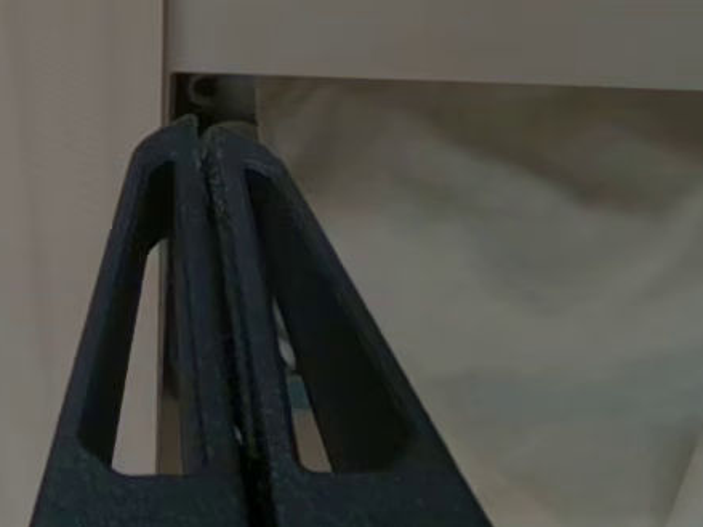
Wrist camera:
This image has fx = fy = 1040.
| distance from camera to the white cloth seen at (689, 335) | 79.8 cm |
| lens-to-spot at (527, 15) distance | 48.7 cm |
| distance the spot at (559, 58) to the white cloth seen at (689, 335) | 35.0 cm |
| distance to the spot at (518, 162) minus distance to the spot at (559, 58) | 27.3 cm |
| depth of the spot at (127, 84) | 47.6 cm |
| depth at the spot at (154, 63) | 46.9 cm |
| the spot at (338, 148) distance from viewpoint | 76.5 cm |
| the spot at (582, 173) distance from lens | 78.1 cm |
